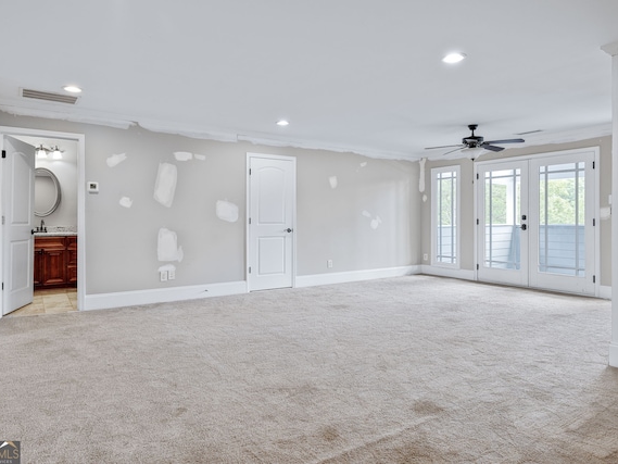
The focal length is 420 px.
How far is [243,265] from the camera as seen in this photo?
6.02 m

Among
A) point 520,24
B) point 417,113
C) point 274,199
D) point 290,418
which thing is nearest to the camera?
point 290,418

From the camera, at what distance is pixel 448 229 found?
7798 mm

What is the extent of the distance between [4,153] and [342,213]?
4.75m

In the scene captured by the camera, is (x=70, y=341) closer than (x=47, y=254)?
Yes

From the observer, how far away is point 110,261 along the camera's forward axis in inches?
195

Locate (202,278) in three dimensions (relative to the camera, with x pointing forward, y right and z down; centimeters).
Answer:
(564, -146, 64)

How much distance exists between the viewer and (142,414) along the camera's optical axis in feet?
7.33

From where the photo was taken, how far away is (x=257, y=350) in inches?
134

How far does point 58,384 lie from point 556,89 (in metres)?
4.90

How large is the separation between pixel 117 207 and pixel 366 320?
3.24 meters

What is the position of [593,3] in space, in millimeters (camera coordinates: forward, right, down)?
(2457, 1651, -1324)

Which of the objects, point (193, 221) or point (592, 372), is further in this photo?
point (193, 221)

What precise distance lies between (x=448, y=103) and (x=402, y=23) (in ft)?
6.99

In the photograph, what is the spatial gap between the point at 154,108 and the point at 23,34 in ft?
6.25

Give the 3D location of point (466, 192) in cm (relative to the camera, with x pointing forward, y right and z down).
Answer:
(744, 279, -69)

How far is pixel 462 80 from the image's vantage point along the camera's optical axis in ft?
12.6

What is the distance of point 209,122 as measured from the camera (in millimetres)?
5383

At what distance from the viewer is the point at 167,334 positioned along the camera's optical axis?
385 centimetres

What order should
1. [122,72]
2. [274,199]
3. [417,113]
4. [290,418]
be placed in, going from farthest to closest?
[274,199] > [417,113] > [122,72] > [290,418]

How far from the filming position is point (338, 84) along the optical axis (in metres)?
3.92

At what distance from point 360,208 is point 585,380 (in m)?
4.87

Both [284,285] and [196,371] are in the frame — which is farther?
[284,285]
